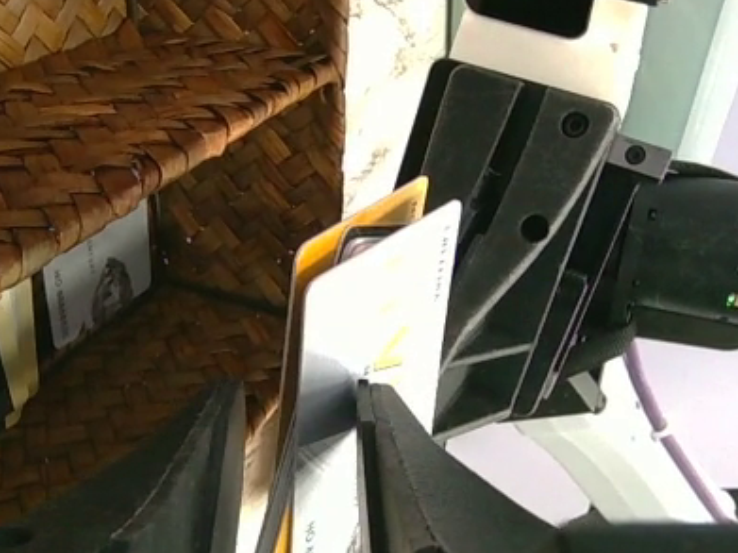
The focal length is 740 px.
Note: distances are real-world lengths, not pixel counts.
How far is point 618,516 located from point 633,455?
0.060 m

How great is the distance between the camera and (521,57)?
0.793 ft

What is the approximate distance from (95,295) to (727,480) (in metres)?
0.899

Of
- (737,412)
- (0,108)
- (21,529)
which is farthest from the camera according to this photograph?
(737,412)

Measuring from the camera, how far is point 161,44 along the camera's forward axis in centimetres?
22.8

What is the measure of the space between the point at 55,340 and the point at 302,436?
138mm

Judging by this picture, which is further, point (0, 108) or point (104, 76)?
point (104, 76)

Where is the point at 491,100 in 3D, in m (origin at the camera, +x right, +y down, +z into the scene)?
(0.036, -0.052, 0.222)

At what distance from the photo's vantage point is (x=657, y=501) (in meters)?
0.406

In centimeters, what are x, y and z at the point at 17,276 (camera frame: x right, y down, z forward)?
(-5.6, 0.0, 11.5)

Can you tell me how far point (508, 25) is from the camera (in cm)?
24.2

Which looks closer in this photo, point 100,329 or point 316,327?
point 316,327

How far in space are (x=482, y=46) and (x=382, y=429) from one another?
169 mm

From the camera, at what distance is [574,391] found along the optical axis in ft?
1.149

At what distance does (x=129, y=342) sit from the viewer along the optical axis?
25.5 centimetres

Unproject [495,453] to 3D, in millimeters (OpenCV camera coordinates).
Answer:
(174, 245, 1022)

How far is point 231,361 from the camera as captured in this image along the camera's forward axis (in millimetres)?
248

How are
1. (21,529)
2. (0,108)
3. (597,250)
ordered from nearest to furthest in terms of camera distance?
1. (21,529)
2. (0,108)
3. (597,250)

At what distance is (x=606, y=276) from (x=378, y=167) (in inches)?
9.43

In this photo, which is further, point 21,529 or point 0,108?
point 0,108

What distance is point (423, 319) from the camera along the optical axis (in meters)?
0.157

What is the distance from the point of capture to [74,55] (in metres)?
0.212

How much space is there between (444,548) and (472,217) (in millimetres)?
155
